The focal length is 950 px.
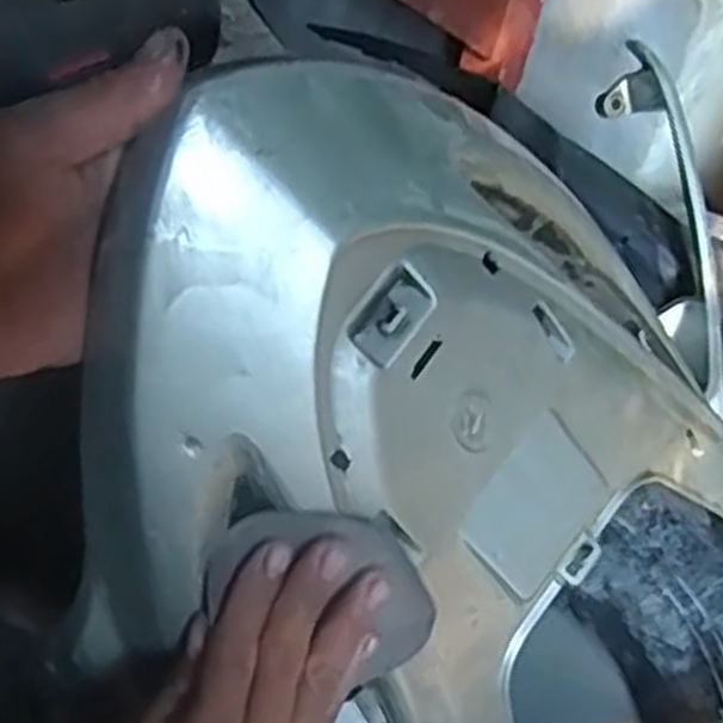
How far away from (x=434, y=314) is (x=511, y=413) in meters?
0.06

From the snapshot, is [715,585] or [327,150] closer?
[327,150]

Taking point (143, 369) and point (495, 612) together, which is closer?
point (143, 369)

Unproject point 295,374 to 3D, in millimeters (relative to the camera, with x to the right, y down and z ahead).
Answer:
(-23, 5, 329)

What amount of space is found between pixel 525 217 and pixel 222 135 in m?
0.19

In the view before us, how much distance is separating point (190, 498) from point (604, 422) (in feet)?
0.66

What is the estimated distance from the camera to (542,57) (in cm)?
103.6

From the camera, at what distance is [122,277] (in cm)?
31.8

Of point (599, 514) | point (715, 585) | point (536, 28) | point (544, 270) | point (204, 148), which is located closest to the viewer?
point (204, 148)

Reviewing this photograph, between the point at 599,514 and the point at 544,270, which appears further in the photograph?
the point at 599,514

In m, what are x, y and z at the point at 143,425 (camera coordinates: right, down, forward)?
(-0.074, 0.022, 0.328)

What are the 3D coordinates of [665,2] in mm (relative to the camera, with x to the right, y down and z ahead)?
(279, -326, 898)

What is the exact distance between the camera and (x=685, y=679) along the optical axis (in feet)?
2.15

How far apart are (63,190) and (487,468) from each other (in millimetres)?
196

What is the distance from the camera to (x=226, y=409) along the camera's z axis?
32.8 cm

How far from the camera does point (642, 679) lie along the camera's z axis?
0.69 meters

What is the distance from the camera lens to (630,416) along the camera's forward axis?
453mm

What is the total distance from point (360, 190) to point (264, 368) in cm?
7.0

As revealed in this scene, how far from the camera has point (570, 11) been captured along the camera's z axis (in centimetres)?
98.2

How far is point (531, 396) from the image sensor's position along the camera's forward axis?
40.0 cm

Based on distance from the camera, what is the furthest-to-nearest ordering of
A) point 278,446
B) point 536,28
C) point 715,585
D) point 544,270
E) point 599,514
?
point 536,28 > point 715,585 > point 599,514 > point 544,270 > point 278,446

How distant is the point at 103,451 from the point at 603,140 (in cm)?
80.0

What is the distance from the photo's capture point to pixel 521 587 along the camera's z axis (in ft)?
1.38
